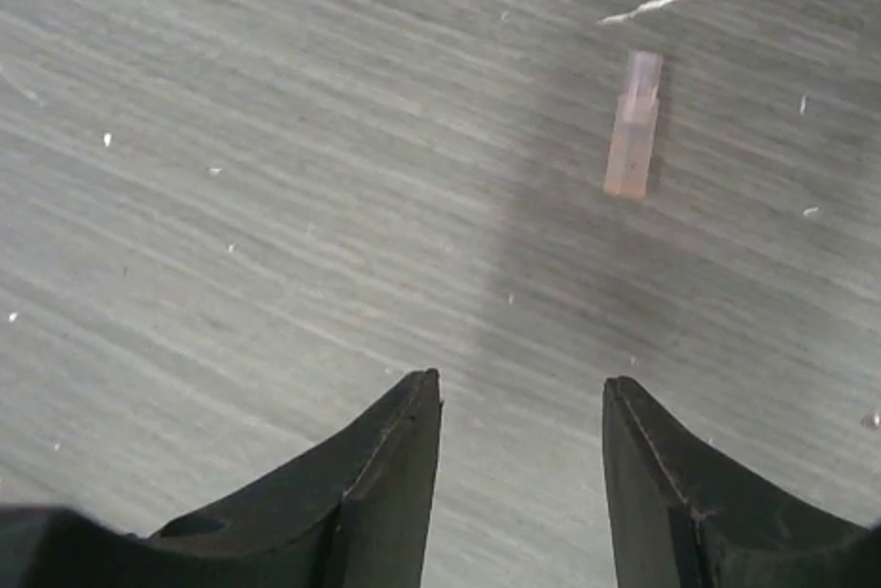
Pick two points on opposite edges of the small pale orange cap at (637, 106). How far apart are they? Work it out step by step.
True span ≈ 3.4 cm
Edges: (623, 195), (646, 51)
Apparent span = √((646 − 623)² + (195 − 51)²) = 146 px
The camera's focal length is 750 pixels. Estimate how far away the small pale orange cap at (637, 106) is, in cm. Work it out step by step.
Distance from the camera = focal length × true span / apparent span = 750 × 3.4 / 146 = 17.5 cm
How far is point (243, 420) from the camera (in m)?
0.228
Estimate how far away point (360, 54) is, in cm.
19.2
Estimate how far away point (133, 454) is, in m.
0.241
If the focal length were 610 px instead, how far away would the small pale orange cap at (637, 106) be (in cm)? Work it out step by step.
Distance from the camera = focal length × true span / apparent span = 610 × 3.4 / 146 = 14.2 cm
